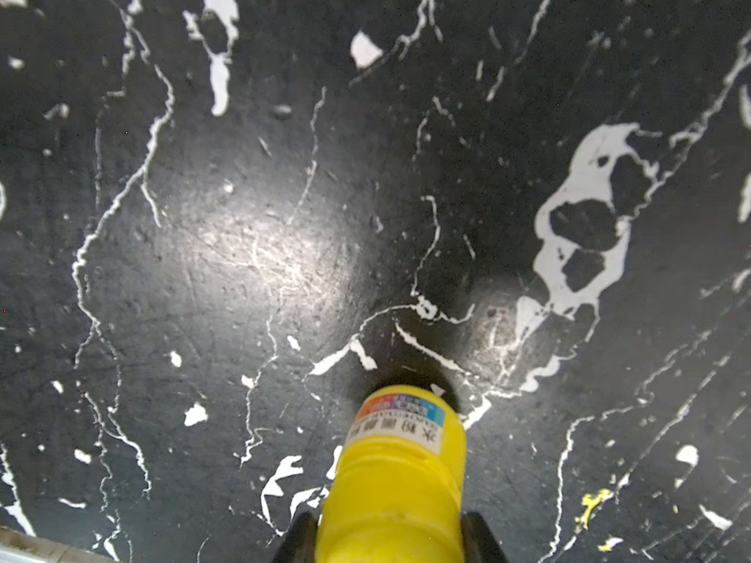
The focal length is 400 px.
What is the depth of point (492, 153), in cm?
9.0
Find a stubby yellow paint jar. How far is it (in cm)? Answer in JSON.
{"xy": [389, 545], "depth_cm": 7.9}
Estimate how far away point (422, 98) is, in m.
0.09
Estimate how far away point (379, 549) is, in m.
0.08
